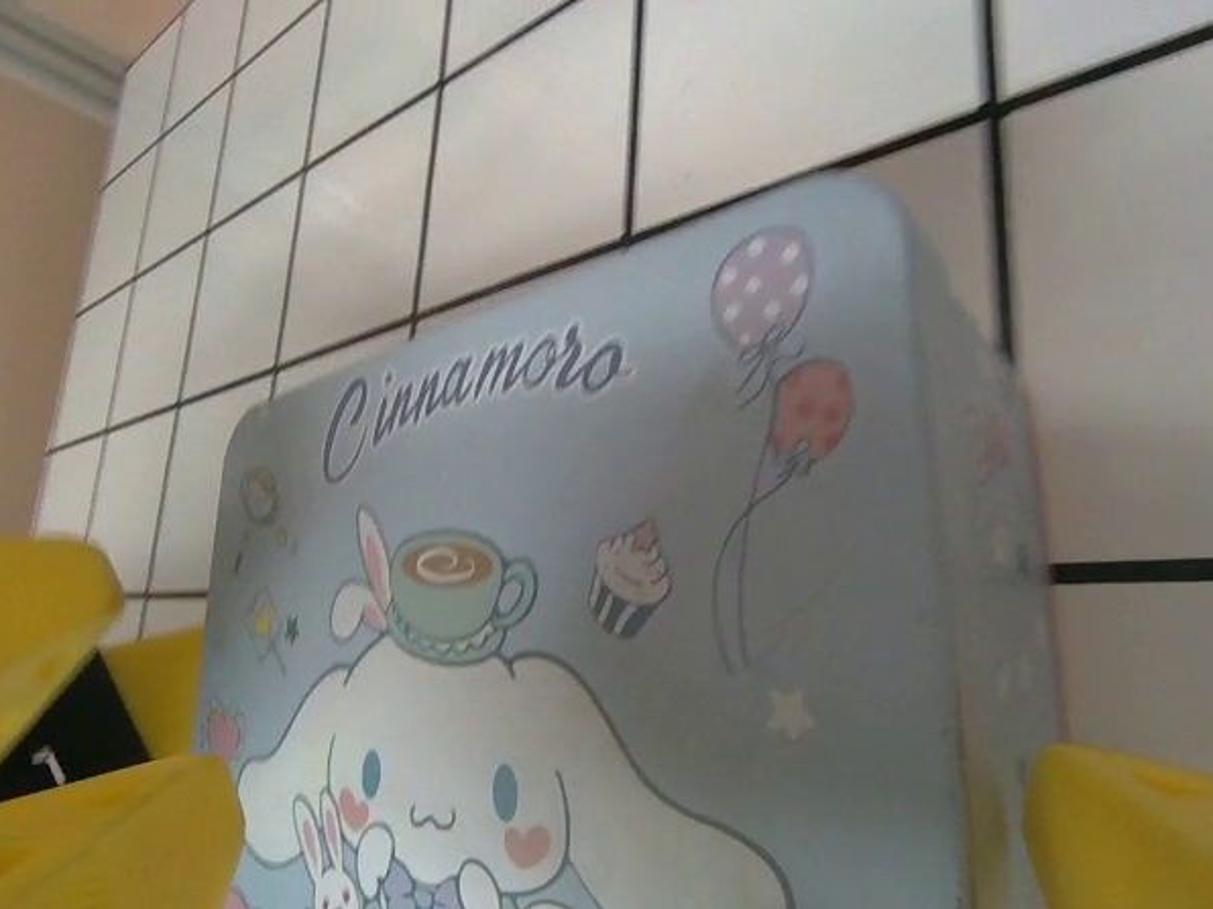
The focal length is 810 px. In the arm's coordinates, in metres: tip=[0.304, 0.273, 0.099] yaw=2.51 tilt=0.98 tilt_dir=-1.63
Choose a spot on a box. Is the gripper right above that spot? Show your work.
Box: at (636, 611)
Where the gripper would land: (691, 788)
Gap right in the image ≈ -0.006 m
Gap up in the image ≈ 0.024 m
Image right, in the arm's axes = (cos(yaw), sin(yaw)) = (cos(2.51), sin(2.51)) = (-0.807, 0.590)
Image up, in the arm's axes = (-sin(yaw), cos(yaw)) = (-0.590, -0.807)
Move = gap right * image right + gap up * image up = -0.006 * (-0.807, 0.590) + 0.024 * (-0.590, -0.807) = (-0.009, -0.023) m
Target = tip + move = (0.304, 0.273) + (-0.009, -0.023) = (0.295, 0.250) m
Distance to move = sqrt((-0.009)^2 + (-0.023)^2) = 0.025 m
Lined up (within 0.02 m)? 0.025 >= 0.02, so no
